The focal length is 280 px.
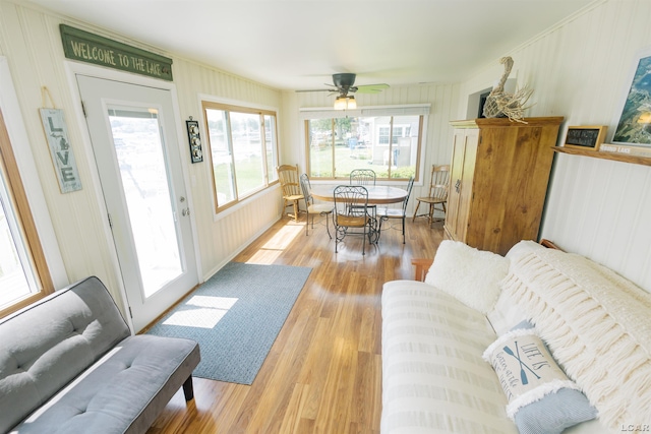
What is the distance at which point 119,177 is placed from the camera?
2.19 m

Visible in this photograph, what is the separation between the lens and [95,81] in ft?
6.57

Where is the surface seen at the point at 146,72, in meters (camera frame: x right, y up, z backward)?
(-1.52, 1.23, -2.42)

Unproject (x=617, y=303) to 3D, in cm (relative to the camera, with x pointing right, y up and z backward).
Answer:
(122, -36, -118)

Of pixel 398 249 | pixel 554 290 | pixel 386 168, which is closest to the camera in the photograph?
pixel 554 290

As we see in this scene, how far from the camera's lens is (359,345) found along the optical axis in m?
2.31

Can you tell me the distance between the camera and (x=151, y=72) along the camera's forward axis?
2457 millimetres

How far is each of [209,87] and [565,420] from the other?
12.8 ft

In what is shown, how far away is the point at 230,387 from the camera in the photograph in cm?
194

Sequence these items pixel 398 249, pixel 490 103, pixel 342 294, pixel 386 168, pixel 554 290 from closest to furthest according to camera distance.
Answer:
1. pixel 554 290
2. pixel 490 103
3. pixel 342 294
4. pixel 398 249
5. pixel 386 168

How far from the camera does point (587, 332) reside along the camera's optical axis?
3.85ft

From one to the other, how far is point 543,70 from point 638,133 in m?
1.17

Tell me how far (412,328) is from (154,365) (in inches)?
59.3

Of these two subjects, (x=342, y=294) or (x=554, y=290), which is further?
(x=342, y=294)

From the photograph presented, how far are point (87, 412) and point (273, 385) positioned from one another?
3.31 feet

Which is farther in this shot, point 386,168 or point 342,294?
point 386,168

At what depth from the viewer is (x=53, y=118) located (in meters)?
1.74

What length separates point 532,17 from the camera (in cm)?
187

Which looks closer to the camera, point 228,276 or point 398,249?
point 228,276

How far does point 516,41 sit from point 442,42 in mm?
609

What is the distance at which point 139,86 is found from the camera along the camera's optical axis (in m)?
2.36

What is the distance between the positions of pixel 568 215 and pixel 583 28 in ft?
3.86

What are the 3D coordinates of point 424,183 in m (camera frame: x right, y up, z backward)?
(1.89, 0.64, -5.39)
